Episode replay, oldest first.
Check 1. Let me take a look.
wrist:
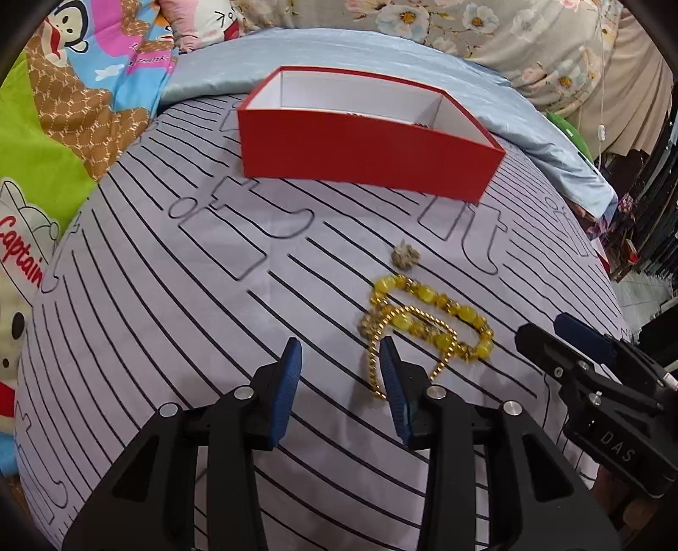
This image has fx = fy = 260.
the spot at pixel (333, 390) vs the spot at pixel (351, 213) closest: the spot at pixel (333, 390)
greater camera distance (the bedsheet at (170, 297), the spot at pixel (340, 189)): the spot at pixel (340, 189)
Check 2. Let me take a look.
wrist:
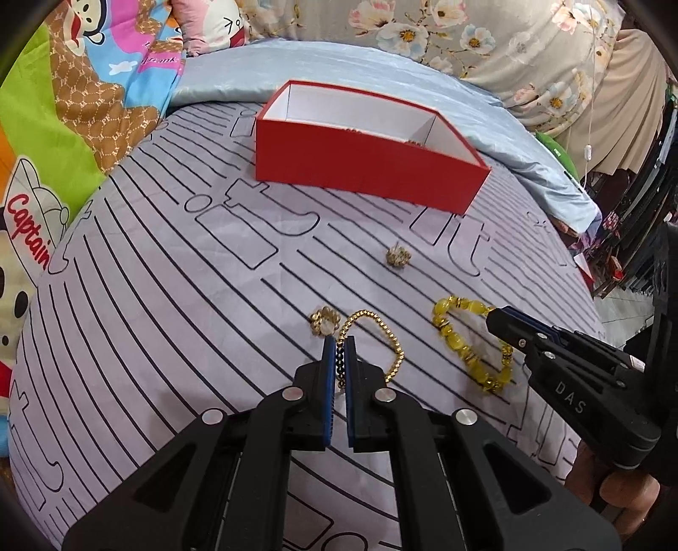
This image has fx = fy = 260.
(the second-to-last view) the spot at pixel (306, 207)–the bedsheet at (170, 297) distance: 0.119 metres
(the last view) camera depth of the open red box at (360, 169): 0.224 metres
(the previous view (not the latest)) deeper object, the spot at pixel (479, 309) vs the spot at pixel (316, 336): the spot at pixel (479, 309)
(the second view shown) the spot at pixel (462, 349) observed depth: 0.171 metres
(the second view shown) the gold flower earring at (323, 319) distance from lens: 0.165 metres
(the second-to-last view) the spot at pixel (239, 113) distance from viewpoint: 0.155 metres
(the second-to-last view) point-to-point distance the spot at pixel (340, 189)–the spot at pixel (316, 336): 0.127 metres
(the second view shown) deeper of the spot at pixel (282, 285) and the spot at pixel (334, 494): the spot at pixel (282, 285)
